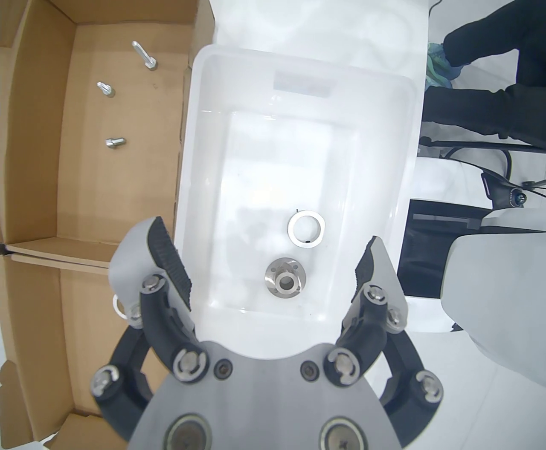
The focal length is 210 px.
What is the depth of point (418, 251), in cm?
68.3
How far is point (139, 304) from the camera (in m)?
0.078
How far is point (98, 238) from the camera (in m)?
0.283
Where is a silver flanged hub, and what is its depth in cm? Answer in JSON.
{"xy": [285, 274], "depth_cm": 26.0}
